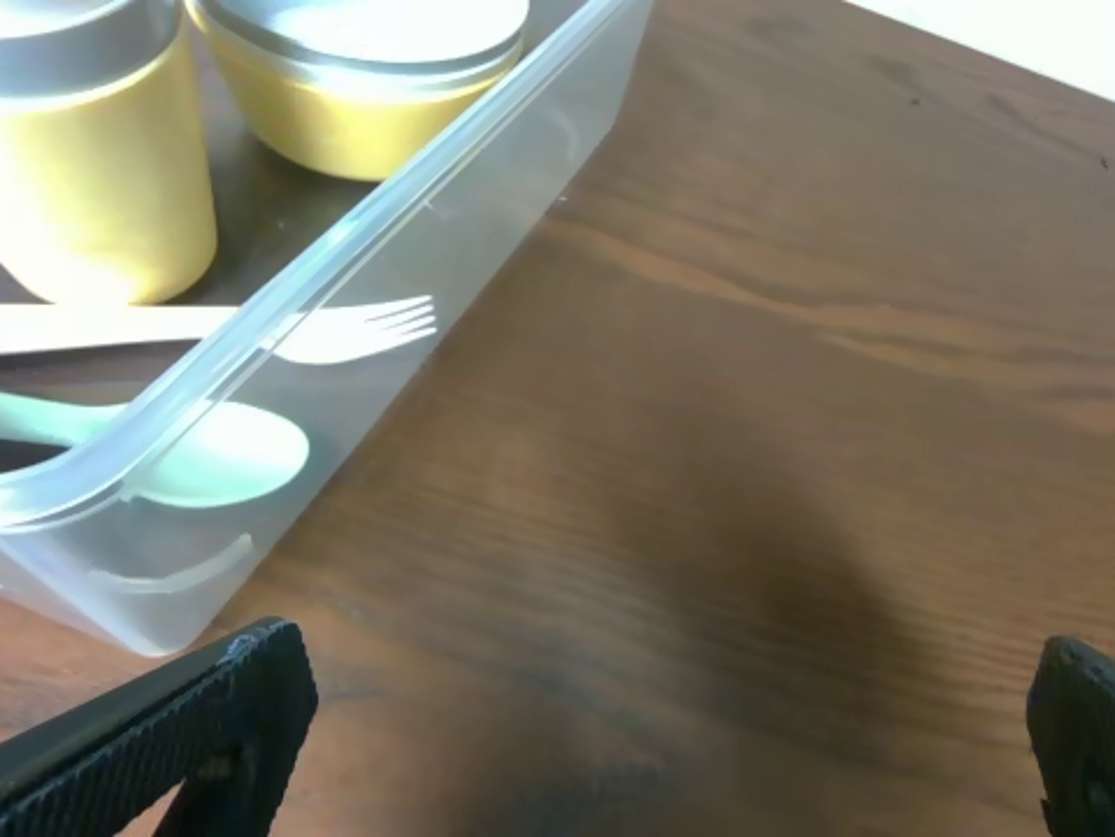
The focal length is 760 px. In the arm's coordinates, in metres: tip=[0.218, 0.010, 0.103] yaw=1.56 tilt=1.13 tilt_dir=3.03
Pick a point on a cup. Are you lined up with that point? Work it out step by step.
Cup: at (66, 136)
Going straight down, the gripper lands: below the picture
Offset right in the picture ~ -0.136 m
Offset up in the picture ~ 0.124 m
Picture right, in the arm's axes = (cos(yaw), sin(yaw)) = (cos(1.56), sin(1.56)) = (0.011, 1.000)
Picture up, in the arm's axes = (-sin(yaw), cos(yaw)) = (-1.000, 0.011)
Move = offset right * picture right + offset up * picture up = -0.136 * (0.011, 1.000) + 0.124 * (-1.000, 0.011) = (-0.125, -0.135) m
New position = tip + move = (0.218, 0.010) + (-0.125, -0.135) = (0.093, -0.125) m
Length of the move = sqrt((-0.125)**2 + (-0.135)**2) = 0.184 m
Lined up (within 0.02 m)? 0.184 >= 0.02, so no
